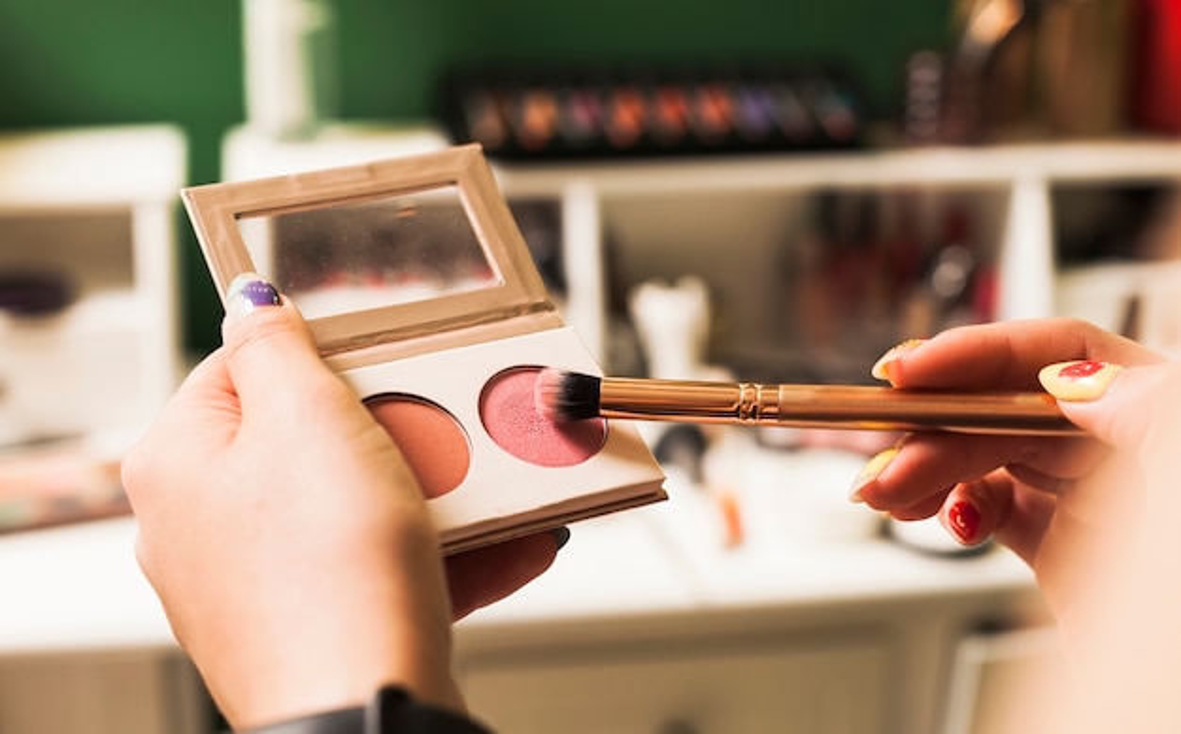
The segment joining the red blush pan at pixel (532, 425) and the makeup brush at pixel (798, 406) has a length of 2.4 in.
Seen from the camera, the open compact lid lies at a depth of 18.8 in.
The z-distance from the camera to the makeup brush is 17.0 in.
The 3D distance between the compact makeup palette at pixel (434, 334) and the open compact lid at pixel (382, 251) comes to 1.0 in.
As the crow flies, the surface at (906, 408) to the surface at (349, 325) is 5.0 in.
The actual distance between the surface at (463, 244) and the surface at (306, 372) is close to 3.3 in.
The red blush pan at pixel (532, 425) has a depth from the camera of 17.8 in.
